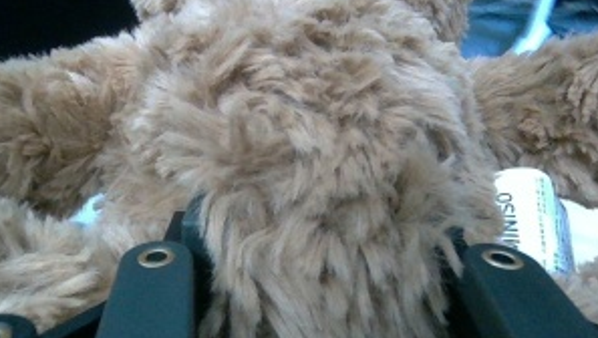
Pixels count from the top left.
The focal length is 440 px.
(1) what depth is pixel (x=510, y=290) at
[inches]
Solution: I'd estimate 2.7 in.
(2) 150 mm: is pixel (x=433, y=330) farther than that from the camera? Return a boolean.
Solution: false
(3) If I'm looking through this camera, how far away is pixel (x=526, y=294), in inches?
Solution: I'd say 2.6 in.
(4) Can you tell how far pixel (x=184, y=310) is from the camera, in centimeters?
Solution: It's about 6.1 cm away.
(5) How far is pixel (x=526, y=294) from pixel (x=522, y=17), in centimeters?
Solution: That's roughly 205.8 cm.
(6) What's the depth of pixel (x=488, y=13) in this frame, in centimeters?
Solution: Approximately 192.3 cm.
